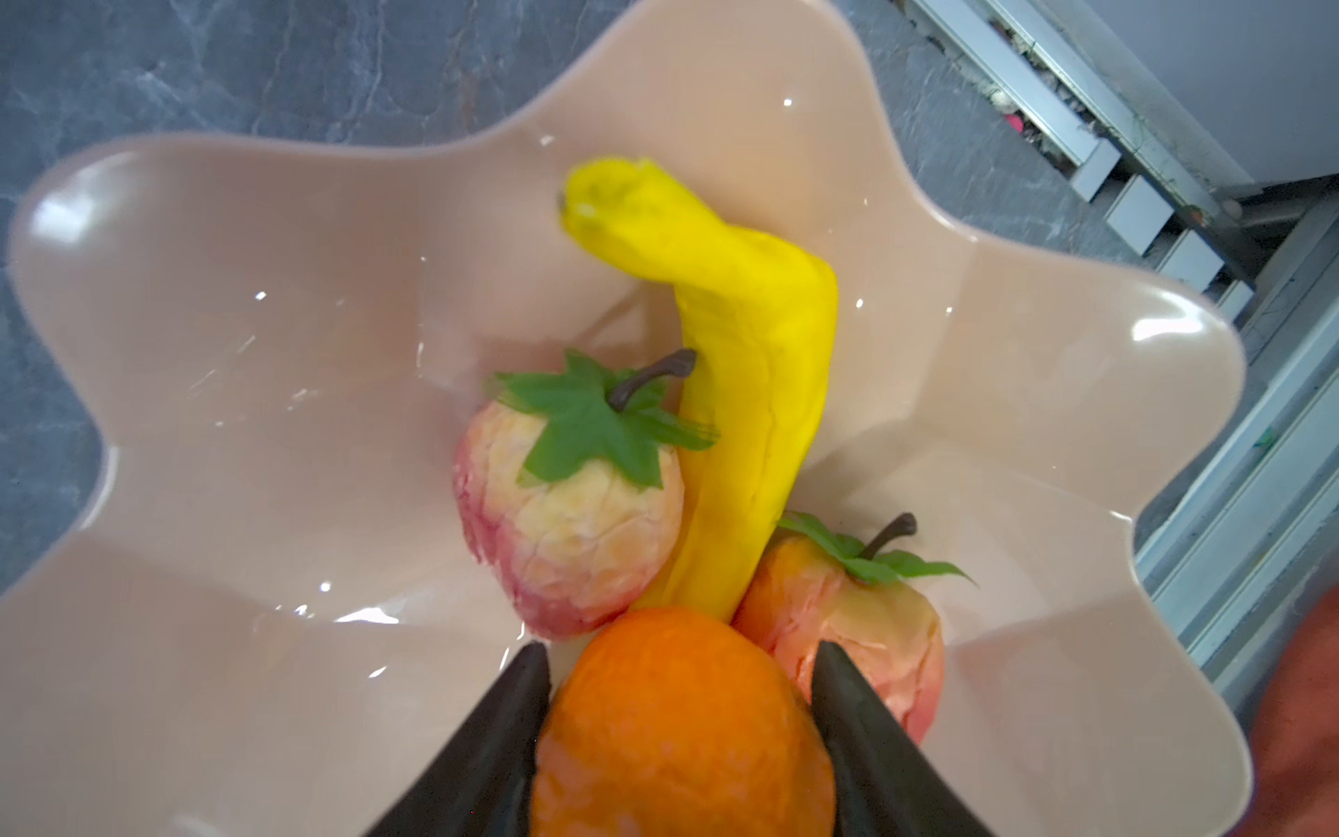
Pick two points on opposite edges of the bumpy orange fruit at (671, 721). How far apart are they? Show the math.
True size ≈ 4.4 cm
Edges: (545, 721), (812, 721)
Size in pixels = 812 - 545 = 267 px
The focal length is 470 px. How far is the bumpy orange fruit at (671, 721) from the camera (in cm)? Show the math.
Depth = focal length · true size / size in pixels = 470 · 4.4 / 267 = 7.7 cm
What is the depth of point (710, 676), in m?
0.08
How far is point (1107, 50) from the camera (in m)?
0.16
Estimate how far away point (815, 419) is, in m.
0.10
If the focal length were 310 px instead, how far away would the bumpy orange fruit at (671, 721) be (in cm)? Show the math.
Depth = focal length · true size / size in pixels = 310 · 4.4 / 267 = 5.1 cm
